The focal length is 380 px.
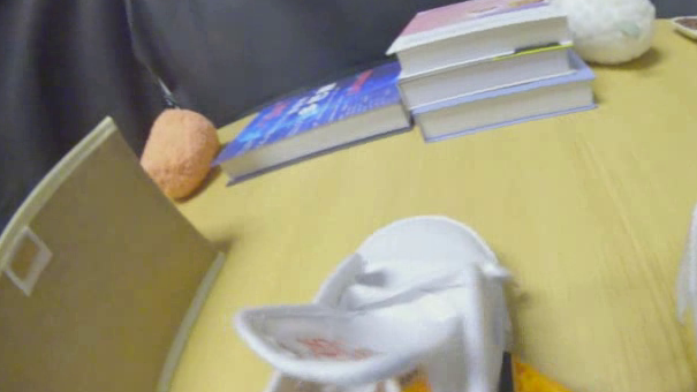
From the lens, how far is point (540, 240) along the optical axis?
7.49 inches

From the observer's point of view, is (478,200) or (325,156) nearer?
(478,200)

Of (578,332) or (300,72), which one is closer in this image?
(578,332)

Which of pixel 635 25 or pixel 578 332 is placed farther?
pixel 635 25

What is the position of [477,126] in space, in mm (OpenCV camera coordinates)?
(115, -75, 328)

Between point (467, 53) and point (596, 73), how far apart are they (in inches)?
6.43

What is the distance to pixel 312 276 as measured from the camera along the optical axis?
0.26 meters

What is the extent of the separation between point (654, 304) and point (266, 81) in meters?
0.83

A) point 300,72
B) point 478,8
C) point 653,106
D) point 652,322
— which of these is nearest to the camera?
point 652,322

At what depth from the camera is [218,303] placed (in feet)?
0.97

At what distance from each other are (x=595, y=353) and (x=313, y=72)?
767mm

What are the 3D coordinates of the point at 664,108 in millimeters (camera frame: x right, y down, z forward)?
(259, -96, 232)

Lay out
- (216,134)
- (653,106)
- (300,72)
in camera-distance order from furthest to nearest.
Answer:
(300,72)
(216,134)
(653,106)

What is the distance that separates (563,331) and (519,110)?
0.787ft

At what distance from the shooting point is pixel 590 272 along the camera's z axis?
0.15 metres

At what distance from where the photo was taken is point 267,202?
0.40 meters

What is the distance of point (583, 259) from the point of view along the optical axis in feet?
0.54

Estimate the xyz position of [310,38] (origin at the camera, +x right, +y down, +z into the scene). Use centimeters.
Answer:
(-10.4, -36.1, 71.8)

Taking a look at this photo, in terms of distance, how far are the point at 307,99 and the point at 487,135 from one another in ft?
0.95

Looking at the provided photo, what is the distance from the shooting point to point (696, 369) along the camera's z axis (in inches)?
3.36

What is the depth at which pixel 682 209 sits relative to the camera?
151 millimetres

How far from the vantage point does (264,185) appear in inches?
17.13

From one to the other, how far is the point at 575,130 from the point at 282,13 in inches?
26.00
